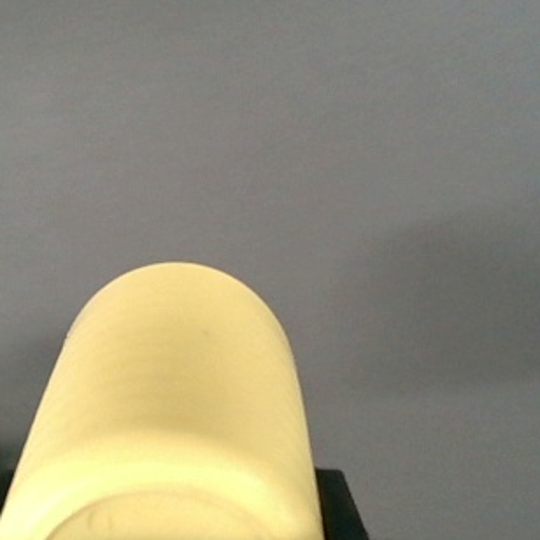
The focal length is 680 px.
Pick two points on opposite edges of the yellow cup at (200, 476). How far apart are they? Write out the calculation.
True span ≈ 5.1 cm
Endpoints: (16, 476), (312, 476)
Span in pixels = 312 - 16 = 296 px
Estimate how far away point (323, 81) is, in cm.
31.3
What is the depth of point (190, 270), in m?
0.175
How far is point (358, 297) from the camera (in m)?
0.334
